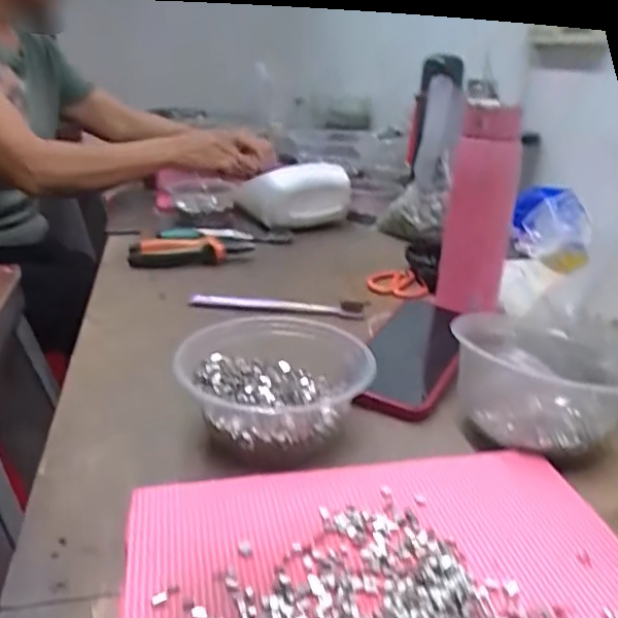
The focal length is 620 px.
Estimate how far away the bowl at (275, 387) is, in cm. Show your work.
Edge pixels: (172, 370), (377, 370)
Physical size parallel to the image plane ≈ 15.0 cm
Size in pixels = 377 - 172 = 205 px
Distance from the camera = focal length · physical size / size in pixels = 620 · 15.0 / 205 = 45.4 cm
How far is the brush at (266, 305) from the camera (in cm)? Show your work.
Edge pixels: (189, 299), (363, 313)
Physical size parallel to the image plane ≈ 18.4 cm
Size in pixels = √((363 - 189)² + (313 - 299)²) = 175 px
Distance from the camera = focal length · physical size / size in pixels = 620 · 18.4 / 175 = 65.2 cm
